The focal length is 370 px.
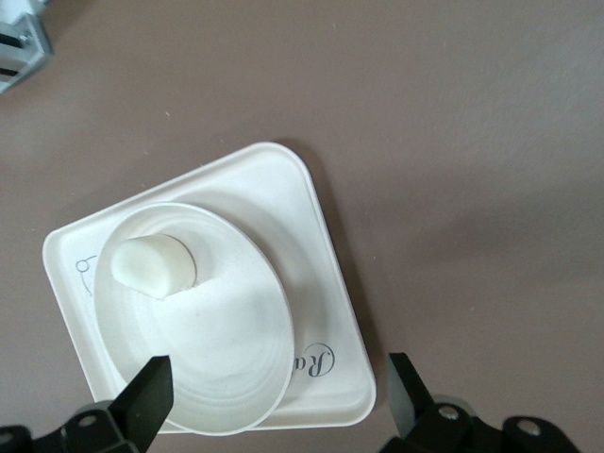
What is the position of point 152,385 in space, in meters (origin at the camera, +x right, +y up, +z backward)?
(-0.054, -0.056, -0.129)

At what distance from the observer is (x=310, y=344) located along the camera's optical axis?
28.6 centimetres

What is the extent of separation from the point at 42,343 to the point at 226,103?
363mm

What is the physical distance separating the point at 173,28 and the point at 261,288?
0.22 metres

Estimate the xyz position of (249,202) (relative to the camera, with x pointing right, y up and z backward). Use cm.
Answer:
(-4.2, 2.0, -28.4)

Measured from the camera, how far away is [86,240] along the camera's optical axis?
1.186ft

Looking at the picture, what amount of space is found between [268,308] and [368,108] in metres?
0.17

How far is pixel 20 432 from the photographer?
0.10 metres

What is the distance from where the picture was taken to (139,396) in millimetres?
119

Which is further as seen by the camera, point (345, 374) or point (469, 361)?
point (345, 374)

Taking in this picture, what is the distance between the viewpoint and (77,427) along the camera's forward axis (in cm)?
10.0

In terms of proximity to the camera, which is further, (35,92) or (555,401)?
(35,92)

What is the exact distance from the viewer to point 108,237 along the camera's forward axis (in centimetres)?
31.6

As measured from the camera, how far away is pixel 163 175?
316mm

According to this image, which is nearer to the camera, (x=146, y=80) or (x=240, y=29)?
(x=240, y=29)

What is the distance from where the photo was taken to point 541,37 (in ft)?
0.67

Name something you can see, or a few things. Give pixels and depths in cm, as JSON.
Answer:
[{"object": "bun", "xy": [153, 263], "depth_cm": 29.2}, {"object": "tray", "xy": [321, 274], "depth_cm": 27.3}, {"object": "plate", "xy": [207, 329], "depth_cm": 32.3}]

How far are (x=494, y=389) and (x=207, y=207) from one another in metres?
0.25
